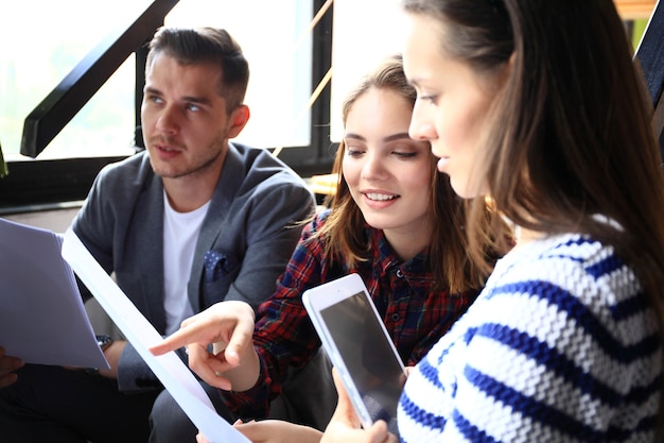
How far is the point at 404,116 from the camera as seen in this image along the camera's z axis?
1252 mm

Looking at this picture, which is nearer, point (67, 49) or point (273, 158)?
point (273, 158)

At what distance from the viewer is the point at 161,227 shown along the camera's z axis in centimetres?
172

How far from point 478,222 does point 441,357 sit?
0.59 ft

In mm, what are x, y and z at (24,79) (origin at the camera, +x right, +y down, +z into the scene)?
(-833, -386, 2154)

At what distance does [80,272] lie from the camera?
1.00 meters

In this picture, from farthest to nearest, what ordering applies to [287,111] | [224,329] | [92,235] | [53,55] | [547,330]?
1. [287,111]
2. [53,55]
3. [92,235]
4. [224,329]
5. [547,330]

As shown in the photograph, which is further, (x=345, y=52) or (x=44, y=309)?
(x=345, y=52)

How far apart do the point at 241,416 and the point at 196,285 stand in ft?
1.26

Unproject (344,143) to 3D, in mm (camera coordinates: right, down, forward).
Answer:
(21, -134, 1373)

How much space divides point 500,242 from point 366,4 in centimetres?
222

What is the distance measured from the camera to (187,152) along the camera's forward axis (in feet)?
5.55

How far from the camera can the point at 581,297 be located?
67cm

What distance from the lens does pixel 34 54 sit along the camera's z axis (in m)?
2.16

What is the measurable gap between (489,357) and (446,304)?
24.1 inches

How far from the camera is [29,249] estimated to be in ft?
4.05

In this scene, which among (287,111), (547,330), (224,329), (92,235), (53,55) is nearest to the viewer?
(547,330)

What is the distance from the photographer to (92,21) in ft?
7.45

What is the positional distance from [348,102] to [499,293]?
0.67m

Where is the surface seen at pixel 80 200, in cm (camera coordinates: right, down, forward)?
(-70, -6, 221)

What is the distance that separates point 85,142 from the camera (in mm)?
2342

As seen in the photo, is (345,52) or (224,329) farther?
(345,52)

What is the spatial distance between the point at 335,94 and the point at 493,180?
2.33 meters
